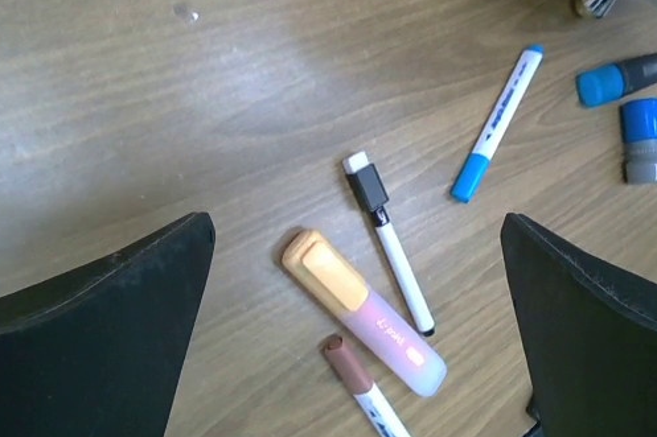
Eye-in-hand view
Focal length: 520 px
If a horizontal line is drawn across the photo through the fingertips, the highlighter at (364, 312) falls below it.
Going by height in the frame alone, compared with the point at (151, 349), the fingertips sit higher.
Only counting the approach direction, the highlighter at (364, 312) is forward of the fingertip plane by 1.0 inches.
